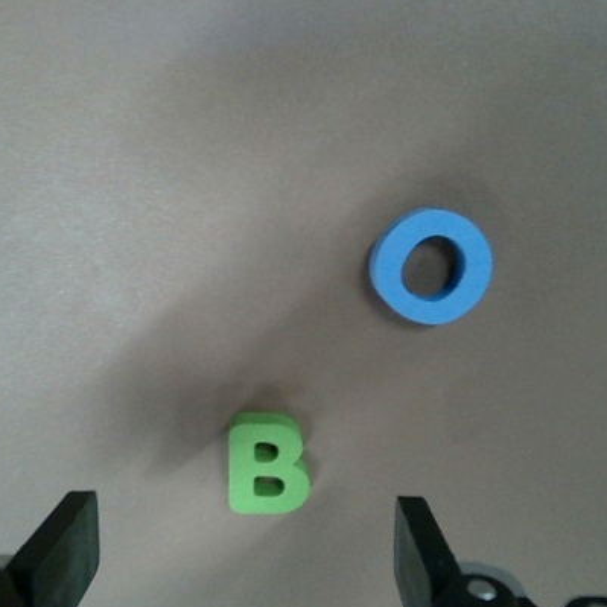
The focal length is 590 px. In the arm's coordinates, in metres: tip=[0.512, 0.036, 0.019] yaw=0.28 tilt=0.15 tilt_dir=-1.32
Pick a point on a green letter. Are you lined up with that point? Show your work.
Green letter: pixel (266, 467)
Where the gripper would land: (250, 489)
Gap right in the picture: about 0.005 m
Gap up in the picture: about 0.008 m
Picture right, in the arm's axes = (cos(yaw), sin(yaw)) = (cos(0.28), sin(0.28)) = (0.961, 0.276)
Picture up, in the arm's axes = (-sin(yaw), cos(yaw)) = (-0.276, 0.961)
Move = gap right * picture right + gap up * picture up = 0.005 * (0.961, 0.276) + 0.008 * (-0.276, 0.961) = (0.003, 0.009) m
Target = tip + move = (0.512, 0.036) + (0.003, 0.009) = (0.515, 0.045) m
Distance to move = sqrt(0.003^2 + 0.009^2) = 0.009 m
Lined up (within 0.02 m)? 0.009 < 0.02, so yes
